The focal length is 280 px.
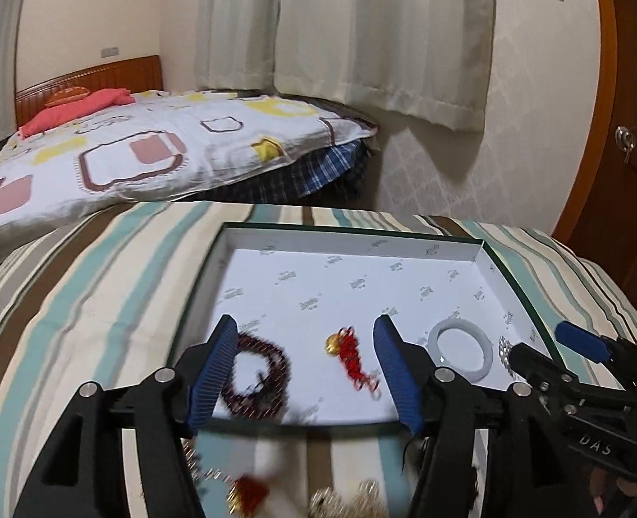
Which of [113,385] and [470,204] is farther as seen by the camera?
[470,204]

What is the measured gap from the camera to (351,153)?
2.604 feet

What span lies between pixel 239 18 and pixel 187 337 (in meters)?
1.361

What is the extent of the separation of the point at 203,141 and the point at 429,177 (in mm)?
729

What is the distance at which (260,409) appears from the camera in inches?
6.63

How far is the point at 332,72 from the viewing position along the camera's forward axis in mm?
811

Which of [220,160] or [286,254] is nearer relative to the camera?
[286,254]

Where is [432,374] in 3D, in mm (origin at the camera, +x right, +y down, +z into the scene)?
(35, 36, 75)

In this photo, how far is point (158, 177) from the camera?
47.8cm

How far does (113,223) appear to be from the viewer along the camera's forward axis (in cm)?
33.7

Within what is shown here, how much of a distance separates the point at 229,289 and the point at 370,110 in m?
0.903

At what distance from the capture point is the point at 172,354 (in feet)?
0.533

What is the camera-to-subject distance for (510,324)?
0.834 ft

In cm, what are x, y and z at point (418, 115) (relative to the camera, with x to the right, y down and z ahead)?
(32.2, -45.1, 76.0)

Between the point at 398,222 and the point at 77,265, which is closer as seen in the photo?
the point at 77,265

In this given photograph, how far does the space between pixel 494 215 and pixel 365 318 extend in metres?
0.786

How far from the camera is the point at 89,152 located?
45.2cm

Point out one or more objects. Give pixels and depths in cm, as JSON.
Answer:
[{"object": "white patterned quilt", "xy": [135, 150], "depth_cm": 49.7}]
